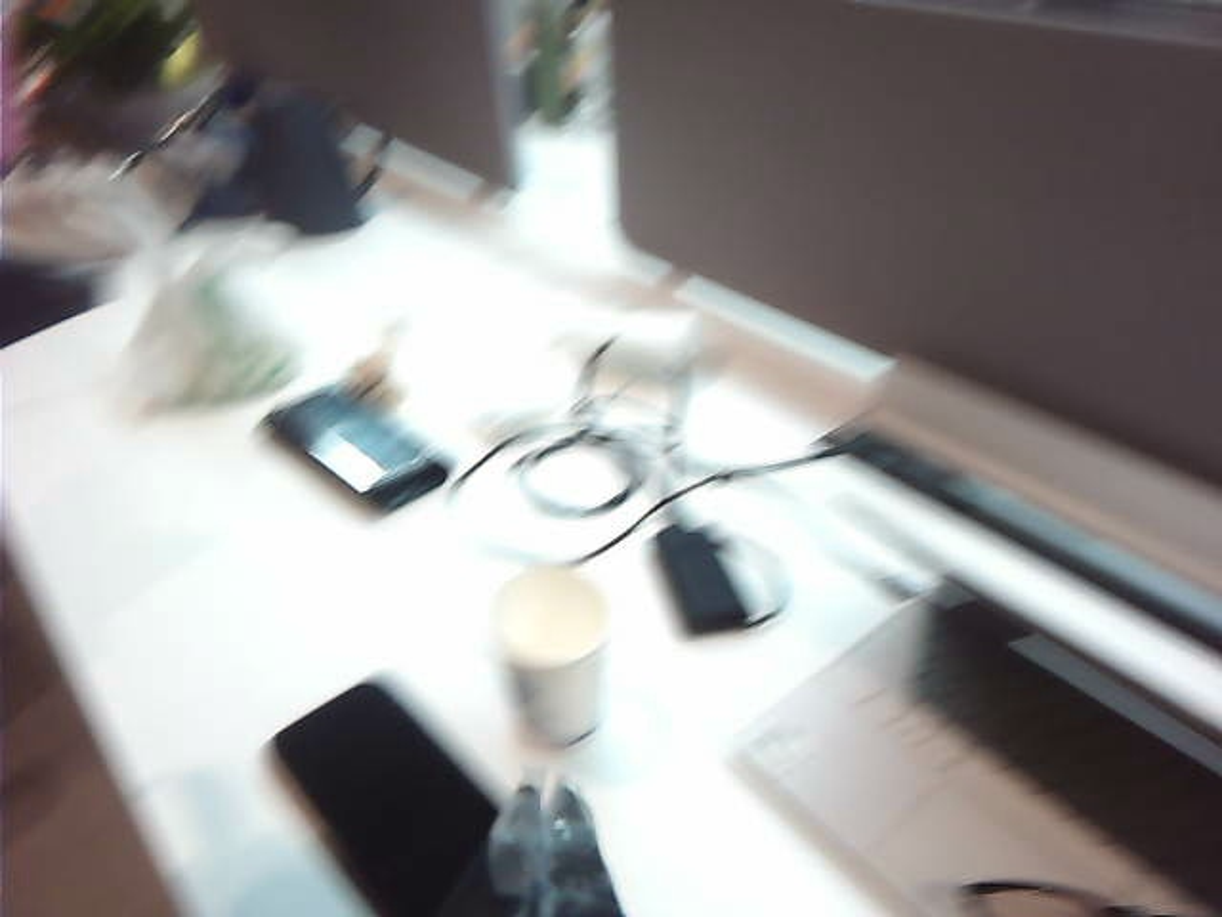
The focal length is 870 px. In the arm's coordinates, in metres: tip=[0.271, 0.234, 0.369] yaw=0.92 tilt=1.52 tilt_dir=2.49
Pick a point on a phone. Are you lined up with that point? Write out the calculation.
Phone: at (382, 784)
Spot straight below the gripper: below the image
Gap right in the image ~ -0.143 m
Gap up in the image ~ 0.234 m
Image right, in the arm's axes = (cos(yaw), sin(yaw)) = (cos(0.92), sin(0.92)) = (0.606, 0.796)
Image up, in the arm's axes = (-sin(yaw), cos(yaw)) = (-0.796, 0.606)
Move = gap right * image right + gap up * image up = -0.143 * (0.606, 0.796) + 0.234 * (-0.796, 0.606) = (-0.273, 0.028) m
Goal = tip + move = (0.271, 0.234) + (-0.273, 0.028) = (-0.002, 0.262) m
Length of the move = sqrt((-0.273)**2 + 0.028**2) = 0.274 m
Lined up (within 0.02 m)? 0.274 >= 0.02, so no
